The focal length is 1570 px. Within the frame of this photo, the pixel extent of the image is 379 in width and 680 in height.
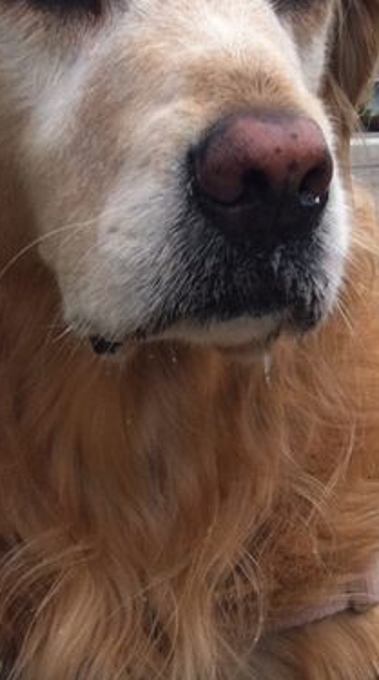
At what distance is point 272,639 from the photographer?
94.5 inches

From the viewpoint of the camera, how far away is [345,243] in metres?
2.21

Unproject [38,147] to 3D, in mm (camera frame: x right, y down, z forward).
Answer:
(-226, -287, 2383)

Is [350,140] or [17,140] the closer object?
[17,140]

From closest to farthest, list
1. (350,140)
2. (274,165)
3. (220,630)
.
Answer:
1. (274,165)
2. (220,630)
3. (350,140)

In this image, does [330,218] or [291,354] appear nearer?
[330,218]

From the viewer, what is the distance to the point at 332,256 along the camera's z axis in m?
2.15

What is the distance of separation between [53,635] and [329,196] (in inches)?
30.6

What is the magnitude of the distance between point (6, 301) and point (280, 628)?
68 cm

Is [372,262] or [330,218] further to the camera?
[372,262]

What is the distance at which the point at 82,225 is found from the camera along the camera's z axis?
2250 millimetres

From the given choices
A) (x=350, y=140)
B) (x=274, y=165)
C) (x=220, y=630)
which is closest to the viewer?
(x=274, y=165)

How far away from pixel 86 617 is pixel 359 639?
16.6 inches

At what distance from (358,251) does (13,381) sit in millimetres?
610

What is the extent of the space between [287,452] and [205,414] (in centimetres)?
14

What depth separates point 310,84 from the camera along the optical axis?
2654mm

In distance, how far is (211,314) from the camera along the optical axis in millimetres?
2138

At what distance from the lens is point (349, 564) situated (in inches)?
94.7

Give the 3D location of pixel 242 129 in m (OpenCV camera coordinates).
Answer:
(0.06, -0.26, 1.96)

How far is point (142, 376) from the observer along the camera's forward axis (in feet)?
8.23

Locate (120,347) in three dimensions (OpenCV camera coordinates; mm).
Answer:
(-100, 11, 2291)

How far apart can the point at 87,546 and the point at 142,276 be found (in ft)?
1.73

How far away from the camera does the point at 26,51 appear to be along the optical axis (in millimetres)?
2458
